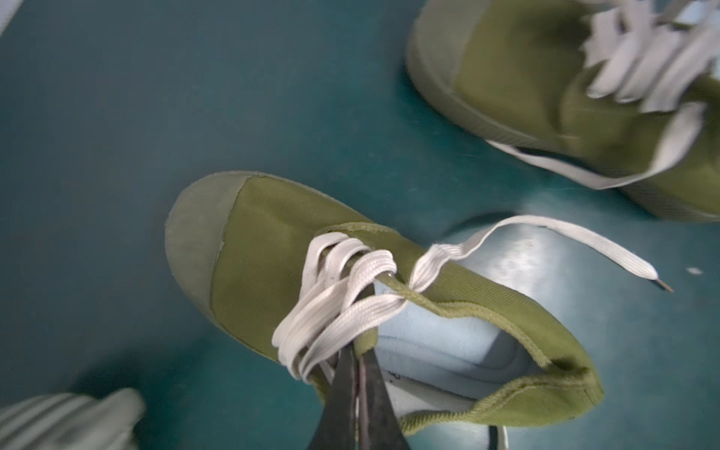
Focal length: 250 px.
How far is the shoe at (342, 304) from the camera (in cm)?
16.1
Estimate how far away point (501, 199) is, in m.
0.196
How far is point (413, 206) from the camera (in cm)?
19.2
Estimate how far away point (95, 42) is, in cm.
18.7
